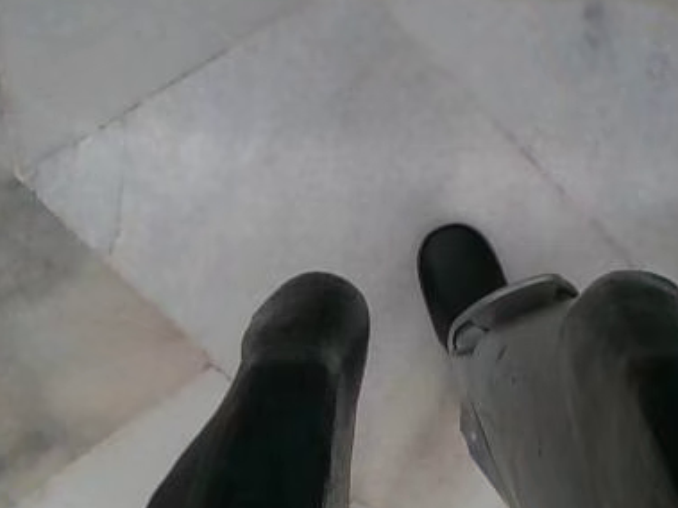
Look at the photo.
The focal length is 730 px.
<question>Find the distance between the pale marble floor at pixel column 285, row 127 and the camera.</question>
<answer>60.0cm</answer>
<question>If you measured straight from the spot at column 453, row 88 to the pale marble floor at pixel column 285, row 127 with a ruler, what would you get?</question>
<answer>13.9cm</answer>
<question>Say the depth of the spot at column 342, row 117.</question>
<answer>59.5cm</answer>
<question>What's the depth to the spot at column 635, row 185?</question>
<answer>57.7cm</answer>
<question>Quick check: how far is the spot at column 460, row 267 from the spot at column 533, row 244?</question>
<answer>7.3cm</answer>
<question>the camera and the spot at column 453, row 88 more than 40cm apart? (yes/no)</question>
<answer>yes</answer>
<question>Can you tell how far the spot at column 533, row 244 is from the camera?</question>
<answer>59.1cm</answer>
